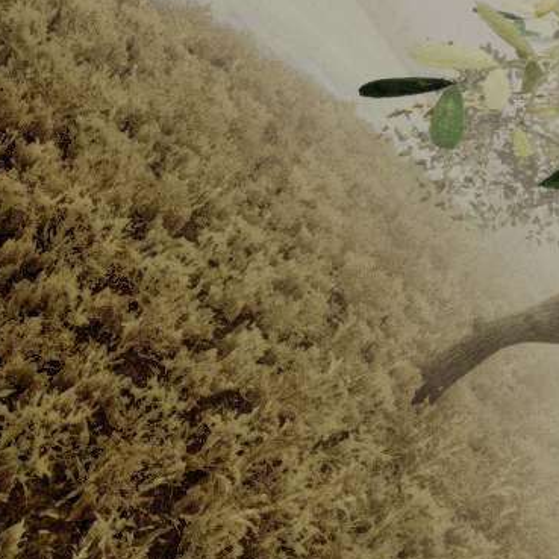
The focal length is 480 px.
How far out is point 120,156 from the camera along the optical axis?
15.8ft

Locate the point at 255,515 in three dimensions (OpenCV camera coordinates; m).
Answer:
(-0.13, 1.59, 3.56)

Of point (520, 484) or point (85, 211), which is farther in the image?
point (520, 484)

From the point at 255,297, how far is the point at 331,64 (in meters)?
12.9

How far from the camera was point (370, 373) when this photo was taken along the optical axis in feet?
18.9

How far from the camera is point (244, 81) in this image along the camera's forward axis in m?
8.74

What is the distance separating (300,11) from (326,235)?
1433 centimetres

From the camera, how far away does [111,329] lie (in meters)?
4.28

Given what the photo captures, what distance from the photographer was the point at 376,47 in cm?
2654

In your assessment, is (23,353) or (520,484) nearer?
(23,353)

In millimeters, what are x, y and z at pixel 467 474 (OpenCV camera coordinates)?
(2186, 2224, 5557)

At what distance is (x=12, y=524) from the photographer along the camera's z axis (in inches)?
126

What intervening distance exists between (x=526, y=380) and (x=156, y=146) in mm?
8034

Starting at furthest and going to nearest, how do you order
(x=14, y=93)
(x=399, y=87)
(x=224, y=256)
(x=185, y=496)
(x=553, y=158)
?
1. (x=553, y=158)
2. (x=224, y=256)
3. (x=14, y=93)
4. (x=185, y=496)
5. (x=399, y=87)

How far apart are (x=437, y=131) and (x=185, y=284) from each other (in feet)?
12.5

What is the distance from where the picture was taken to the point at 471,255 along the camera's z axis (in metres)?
11.5

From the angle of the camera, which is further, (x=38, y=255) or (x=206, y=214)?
(x=206, y=214)

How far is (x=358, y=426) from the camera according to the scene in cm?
561

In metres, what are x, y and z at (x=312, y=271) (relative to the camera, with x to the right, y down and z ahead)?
(0.46, -0.12, 6.25)

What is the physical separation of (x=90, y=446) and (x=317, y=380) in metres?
2.12

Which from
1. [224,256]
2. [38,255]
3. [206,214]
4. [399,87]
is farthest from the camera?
[206,214]

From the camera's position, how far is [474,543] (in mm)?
4735

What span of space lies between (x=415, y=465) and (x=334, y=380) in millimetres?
1315
